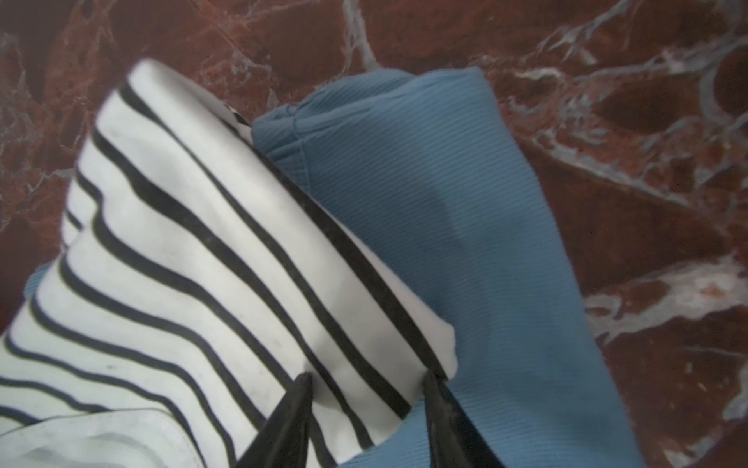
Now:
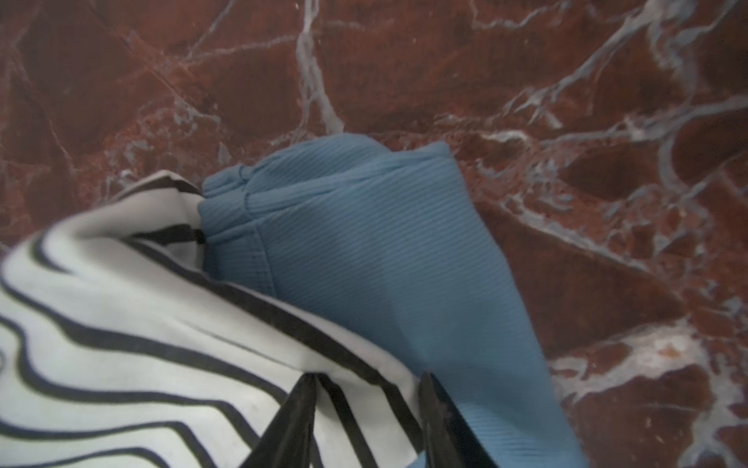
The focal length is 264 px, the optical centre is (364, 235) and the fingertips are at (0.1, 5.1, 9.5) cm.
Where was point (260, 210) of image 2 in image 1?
[306, 130]
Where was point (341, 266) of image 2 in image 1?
[377, 180]
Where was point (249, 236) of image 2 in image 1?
[295, 155]
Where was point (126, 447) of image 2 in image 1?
[160, 359]
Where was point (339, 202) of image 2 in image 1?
[378, 119]
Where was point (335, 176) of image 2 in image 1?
[375, 97]
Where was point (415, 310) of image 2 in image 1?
[445, 224]
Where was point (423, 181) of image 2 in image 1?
[458, 96]
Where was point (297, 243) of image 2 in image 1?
[337, 161]
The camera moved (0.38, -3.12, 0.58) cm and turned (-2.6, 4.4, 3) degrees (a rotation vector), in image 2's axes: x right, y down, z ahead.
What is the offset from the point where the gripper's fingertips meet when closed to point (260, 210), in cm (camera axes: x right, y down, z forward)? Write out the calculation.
Match in image 1: (306, 130)
Lens distortion: small
Without the rotation = (306, 130) rotated by (2.6, -4.4, -3) degrees = (277, 117)
Shift in y = 117 - 210 = -93 px
Pixels from centre = 117 - 235 = -118 px
Depth = (focal length * move down - pixels from centre * move ahead) / shift = (264 * (-3.12) - (-118) * 0.58) / (-93) = (-823.68 - (-68.44)) / (-93) = -755.24 / (-93) = 8.1 cm
Right of the camera = (x - centre x) * depth / focal length = (260 - 364) * 8.1 / 264 = -3.2 cm
Down from the camera = (y - centre y) * depth / focal length = (210 - 235) * 8.1 / 264 = -0.8 cm
From the fingertips = (right, down, depth) - fingertips = (-3.2, -0.8, 8.1) - (0.1, 5.1, 9.5) = (-3.3, -5.9, -1.4) cm
Would the fingertips close on that exact spot? no
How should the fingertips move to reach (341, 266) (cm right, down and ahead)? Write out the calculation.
Match in image 1: (377, 180)
Lens distortion: small
Without the rotation = (377, 180) rotated by (2.6, -4.4, -3) degrees = (354, 167)
Shift in y = 167 - 266 = -99 px
Pixels from centre = 167 - 235 = -68 px
Depth = (focal length * move down - pixels from centre * move ahead) / shift = (264 * (-3.12) - (-68) * 0.58) / (-99) = (-823.68 - (-39.44)) / (-99) = -784.24 / (-99) = 7.9 cm
Right of the camera = (x - centre x) * depth / focal length = (341 - 364) * 7.9 / 264 = -0.7 cm
Down from the camera = (y - centre y) * depth / focal length = (266 - 235) * 7.9 / 264 = 0.9 cm
From the fingertips = (right, down, depth) - fingertips = (-0.7, 0.9, 7.9) - (0.1, 5.1, 9.5) = (-0.8, -4.2, -1.6) cm
Would the fingertips close on that exact spot? no
